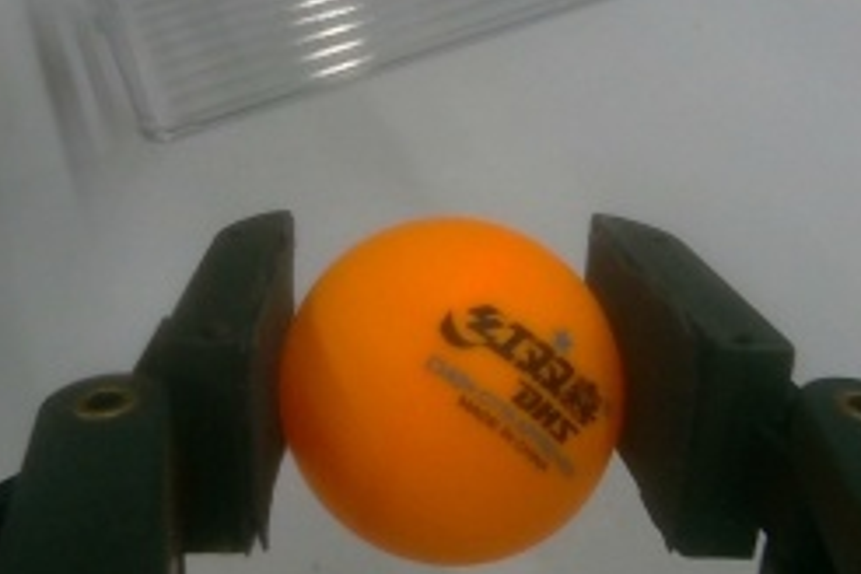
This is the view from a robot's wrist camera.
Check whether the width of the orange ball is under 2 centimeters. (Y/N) N
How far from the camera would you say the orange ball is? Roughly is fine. 7 centimeters
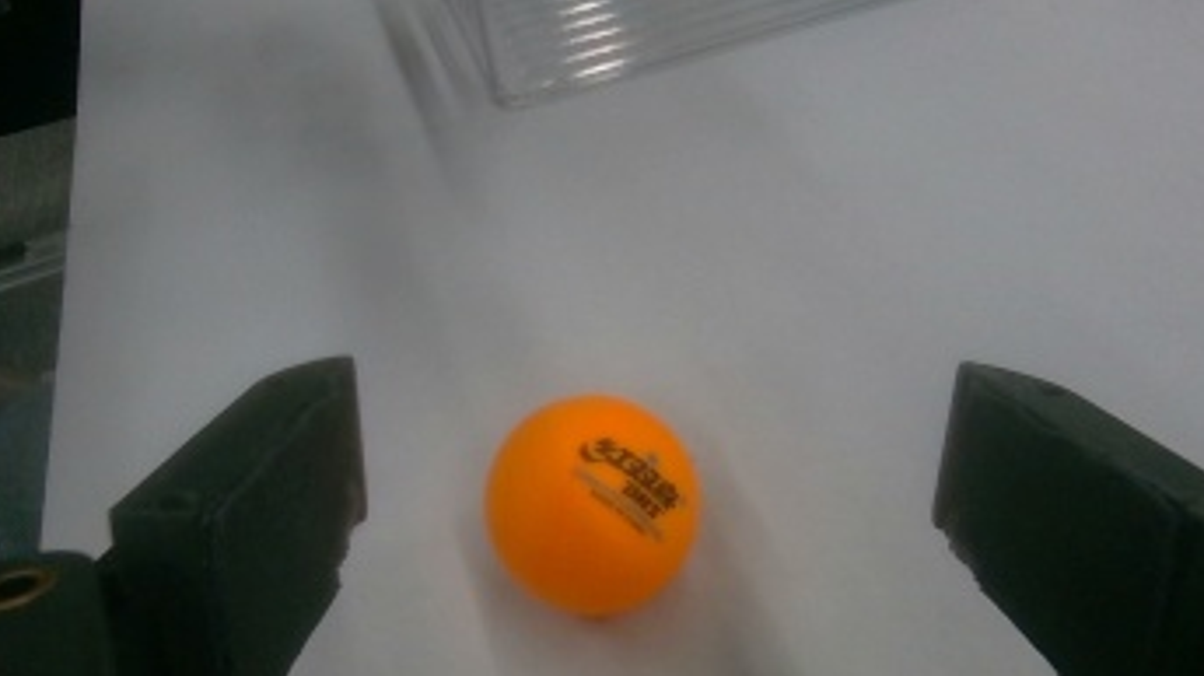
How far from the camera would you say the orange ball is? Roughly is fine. 12 centimeters
